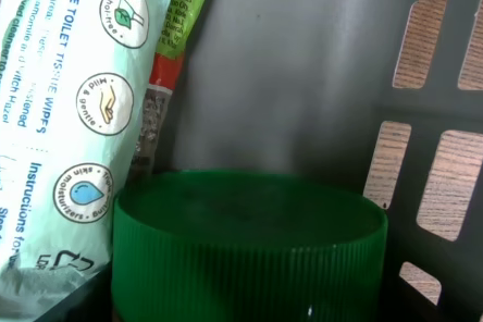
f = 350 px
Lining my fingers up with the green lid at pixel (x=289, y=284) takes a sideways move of 0.9 cm right.
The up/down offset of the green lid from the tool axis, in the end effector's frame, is 2.2 cm up.
